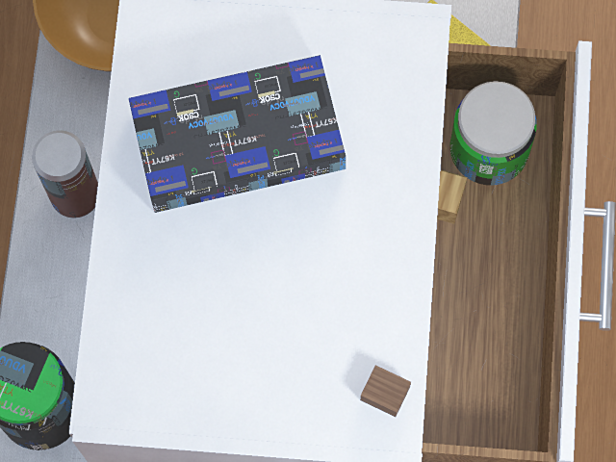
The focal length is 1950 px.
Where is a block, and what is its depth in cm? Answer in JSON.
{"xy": [385, 391], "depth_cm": 165.7}
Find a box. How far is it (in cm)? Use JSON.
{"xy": [238, 134], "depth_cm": 170.8}
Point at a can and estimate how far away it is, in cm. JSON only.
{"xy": [65, 173], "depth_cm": 190.9}
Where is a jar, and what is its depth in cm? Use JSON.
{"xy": [493, 133], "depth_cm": 179.1}
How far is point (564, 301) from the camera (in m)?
1.737
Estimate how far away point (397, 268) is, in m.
1.711
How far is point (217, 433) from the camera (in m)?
1.672
